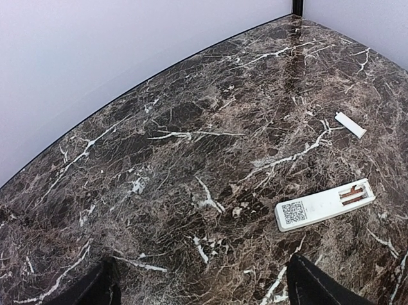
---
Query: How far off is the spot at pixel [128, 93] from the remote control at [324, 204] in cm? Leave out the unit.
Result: 45.5
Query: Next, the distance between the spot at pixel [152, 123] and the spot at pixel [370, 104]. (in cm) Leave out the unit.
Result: 44.4
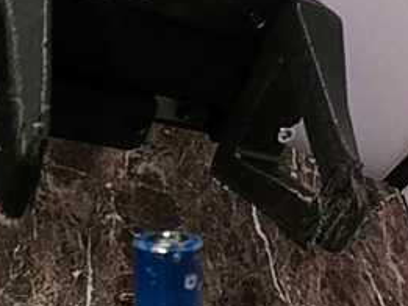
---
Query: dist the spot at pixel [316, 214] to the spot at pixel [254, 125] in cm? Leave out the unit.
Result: 4.7
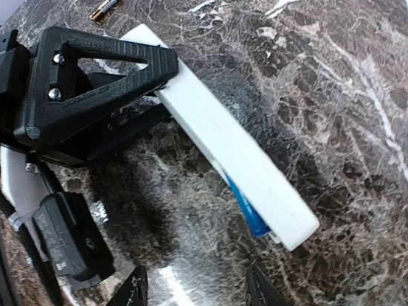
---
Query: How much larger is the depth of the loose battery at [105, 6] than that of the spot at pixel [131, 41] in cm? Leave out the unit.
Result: 12.2
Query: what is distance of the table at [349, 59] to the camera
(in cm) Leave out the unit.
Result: 15.4
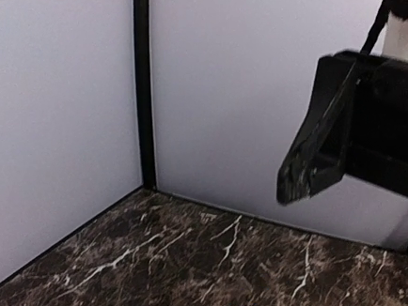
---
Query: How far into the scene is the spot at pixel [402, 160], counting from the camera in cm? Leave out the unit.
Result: 14.5
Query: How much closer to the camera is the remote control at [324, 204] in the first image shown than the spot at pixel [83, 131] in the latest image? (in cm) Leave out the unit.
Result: 45.8
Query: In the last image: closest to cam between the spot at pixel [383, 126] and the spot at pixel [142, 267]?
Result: spot at pixel [383, 126]
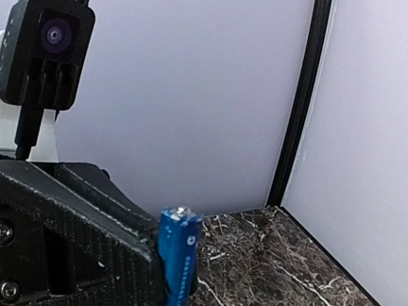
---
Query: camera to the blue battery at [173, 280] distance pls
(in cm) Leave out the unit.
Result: 7.5
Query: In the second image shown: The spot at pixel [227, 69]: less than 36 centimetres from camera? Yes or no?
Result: yes
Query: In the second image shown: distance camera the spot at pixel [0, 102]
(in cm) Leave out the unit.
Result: 9.8
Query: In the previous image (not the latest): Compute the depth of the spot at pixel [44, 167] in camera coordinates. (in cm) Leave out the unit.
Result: 62.2
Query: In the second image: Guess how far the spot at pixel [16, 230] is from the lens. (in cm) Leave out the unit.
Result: 48.8
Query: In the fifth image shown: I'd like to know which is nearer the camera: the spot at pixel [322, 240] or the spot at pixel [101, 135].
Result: spot at pixel [101, 135]
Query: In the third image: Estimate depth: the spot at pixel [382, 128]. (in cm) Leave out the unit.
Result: 13.6
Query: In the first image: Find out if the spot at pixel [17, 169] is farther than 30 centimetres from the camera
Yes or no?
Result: yes
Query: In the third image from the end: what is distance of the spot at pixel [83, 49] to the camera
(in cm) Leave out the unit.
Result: 11.9
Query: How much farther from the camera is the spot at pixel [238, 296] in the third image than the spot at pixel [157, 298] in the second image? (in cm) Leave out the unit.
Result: 5.6
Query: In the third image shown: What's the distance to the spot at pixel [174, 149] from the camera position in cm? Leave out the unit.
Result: 17.3
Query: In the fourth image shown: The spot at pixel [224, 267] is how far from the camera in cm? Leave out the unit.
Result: 57.9
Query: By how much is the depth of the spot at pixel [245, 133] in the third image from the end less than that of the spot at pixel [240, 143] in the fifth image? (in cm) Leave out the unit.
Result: 66.9
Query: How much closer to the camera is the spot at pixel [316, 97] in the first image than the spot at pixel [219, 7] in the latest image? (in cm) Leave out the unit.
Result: 22.3
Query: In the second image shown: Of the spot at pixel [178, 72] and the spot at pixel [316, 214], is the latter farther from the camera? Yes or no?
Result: no
